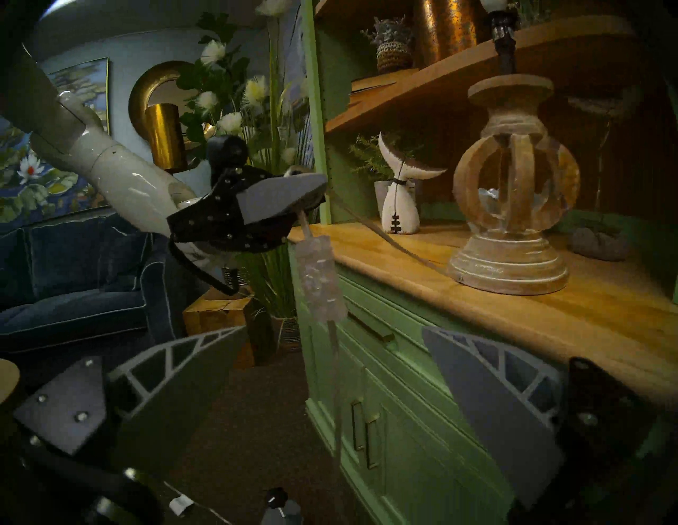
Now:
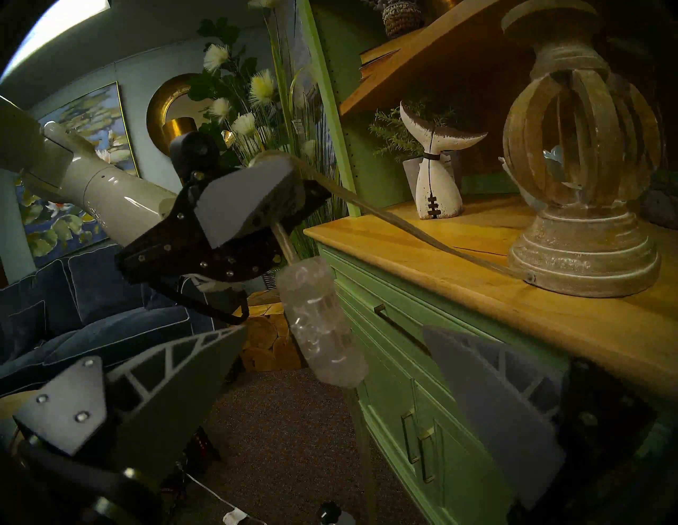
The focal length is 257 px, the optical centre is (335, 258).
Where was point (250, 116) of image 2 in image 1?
[238, 115]
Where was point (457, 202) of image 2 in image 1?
[415, 222]
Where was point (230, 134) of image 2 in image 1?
[210, 127]
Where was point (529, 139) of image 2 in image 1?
[469, 180]
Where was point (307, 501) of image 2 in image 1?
[253, 491]
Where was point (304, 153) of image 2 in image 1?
[282, 159]
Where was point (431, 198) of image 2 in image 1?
[395, 216]
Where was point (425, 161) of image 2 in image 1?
[393, 185]
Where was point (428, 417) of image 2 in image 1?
[375, 402]
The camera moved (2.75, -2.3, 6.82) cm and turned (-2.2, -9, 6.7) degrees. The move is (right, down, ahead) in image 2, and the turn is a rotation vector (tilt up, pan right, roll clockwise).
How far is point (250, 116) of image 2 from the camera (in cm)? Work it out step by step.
In image 1: (238, 115)
Lens distortion: too large to triangulate
Depth ≈ 99.1 cm
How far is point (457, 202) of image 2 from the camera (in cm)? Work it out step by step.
In image 1: (415, 222)
Lens distortion: small
Without the rotation = (415, 222) rotated by (2.2, 9, -6.7) degrees = (457, 197)
Parallax in y = 197 − 202 = -5 px, too small to triangulate
Depth ≈ 48.0 cm
